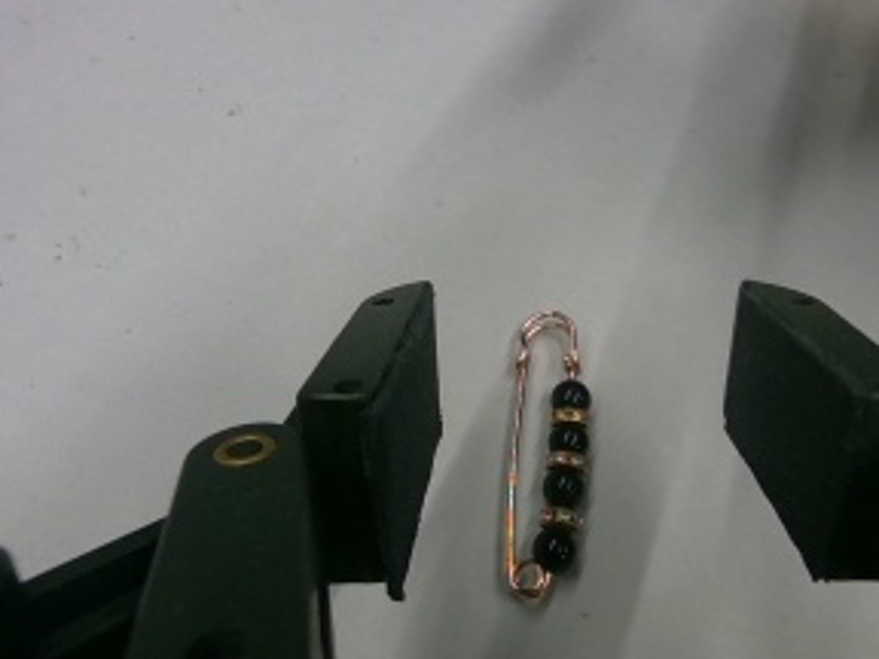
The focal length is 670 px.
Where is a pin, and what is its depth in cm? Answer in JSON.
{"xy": [529, 572], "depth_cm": 11.3}
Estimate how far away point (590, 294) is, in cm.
14.5
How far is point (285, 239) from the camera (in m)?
0.140
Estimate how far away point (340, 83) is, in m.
0.165
